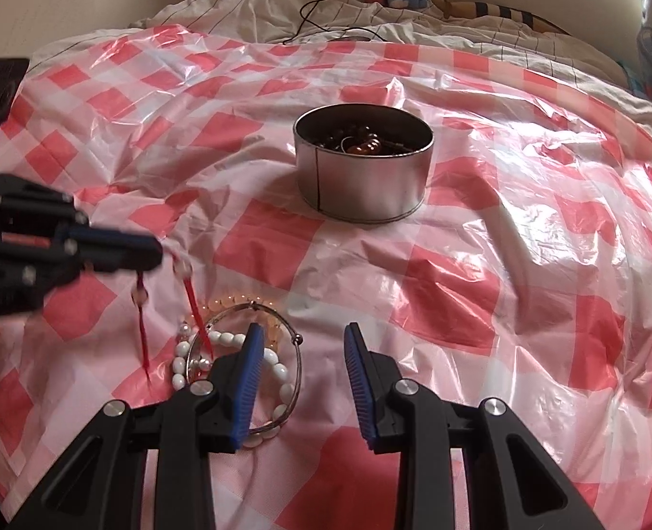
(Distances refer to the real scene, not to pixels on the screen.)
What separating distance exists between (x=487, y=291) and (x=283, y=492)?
0.142 metres

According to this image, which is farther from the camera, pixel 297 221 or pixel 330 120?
pixel 330 120

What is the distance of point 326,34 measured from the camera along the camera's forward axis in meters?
0.494

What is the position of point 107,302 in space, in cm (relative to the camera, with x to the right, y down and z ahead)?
(-14.8, 2.7, 16.0)

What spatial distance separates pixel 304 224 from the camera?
0.596ft

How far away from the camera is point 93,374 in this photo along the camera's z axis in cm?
12.3

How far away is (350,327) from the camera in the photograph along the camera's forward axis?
0.117 m

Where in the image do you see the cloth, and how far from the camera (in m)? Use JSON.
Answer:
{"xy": [519, 275], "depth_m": 0.150}

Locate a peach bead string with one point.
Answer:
(235, 299)

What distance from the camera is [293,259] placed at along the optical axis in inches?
6.63

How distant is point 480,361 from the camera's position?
0.123m

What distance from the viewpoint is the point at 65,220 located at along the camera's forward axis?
4.41 inches

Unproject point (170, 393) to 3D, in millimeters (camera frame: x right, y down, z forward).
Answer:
(-81, 69, 130)

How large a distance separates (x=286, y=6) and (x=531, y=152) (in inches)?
26.42

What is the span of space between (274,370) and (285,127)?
22.1 centimetres

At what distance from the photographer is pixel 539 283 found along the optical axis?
141 mm

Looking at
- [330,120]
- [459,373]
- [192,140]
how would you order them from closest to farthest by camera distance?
1. [459,373]
2. [330,120]
3. [192,140]

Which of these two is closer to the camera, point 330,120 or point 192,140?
point 330,120

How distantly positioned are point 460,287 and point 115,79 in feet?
1.591
